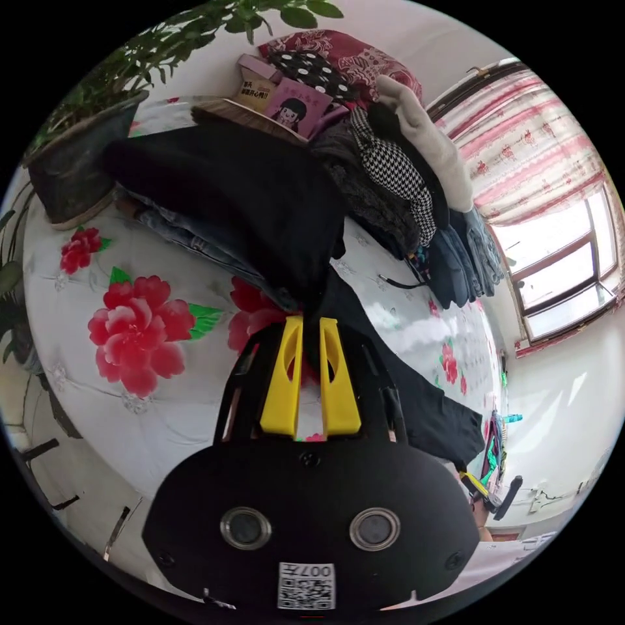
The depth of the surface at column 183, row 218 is 15 centimetres.
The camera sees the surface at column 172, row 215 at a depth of 14 centimetres.
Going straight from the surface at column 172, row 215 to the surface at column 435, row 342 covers 63 centimetres.
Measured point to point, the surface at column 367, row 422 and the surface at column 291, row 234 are 16 centimetres apart.
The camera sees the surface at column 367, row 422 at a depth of 6 centimetres.
